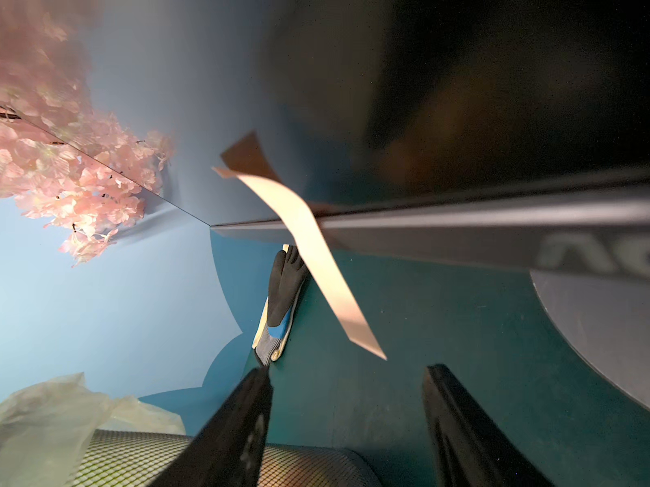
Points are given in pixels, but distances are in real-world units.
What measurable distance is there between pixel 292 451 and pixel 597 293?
0.257 m

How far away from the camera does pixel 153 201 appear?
1.910 ft

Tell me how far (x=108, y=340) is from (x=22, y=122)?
0.448 meters

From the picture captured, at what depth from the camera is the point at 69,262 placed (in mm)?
543

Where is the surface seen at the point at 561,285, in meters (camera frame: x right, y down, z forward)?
(0.159, 0.026, 0.176)

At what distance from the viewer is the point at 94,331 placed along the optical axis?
575 millimetres

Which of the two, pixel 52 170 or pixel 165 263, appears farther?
pixel 165 263

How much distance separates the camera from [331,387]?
0.370 m

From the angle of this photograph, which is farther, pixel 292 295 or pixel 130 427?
pixel 292 295

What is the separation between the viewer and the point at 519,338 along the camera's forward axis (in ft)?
0.654

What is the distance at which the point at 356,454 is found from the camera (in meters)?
0.284

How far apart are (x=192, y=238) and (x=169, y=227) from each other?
0.160 feet

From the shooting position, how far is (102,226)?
51.6 cm

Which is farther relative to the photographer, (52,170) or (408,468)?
(52,170)

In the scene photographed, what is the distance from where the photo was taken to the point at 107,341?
1.920 ft

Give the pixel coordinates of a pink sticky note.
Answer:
(316, 261)

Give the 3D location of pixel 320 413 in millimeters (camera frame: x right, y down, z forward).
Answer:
(-4, 206, 371)

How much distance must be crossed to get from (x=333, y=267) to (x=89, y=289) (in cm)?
66.0

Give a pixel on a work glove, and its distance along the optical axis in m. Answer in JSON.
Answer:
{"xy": [281, 303], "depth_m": 0.526}
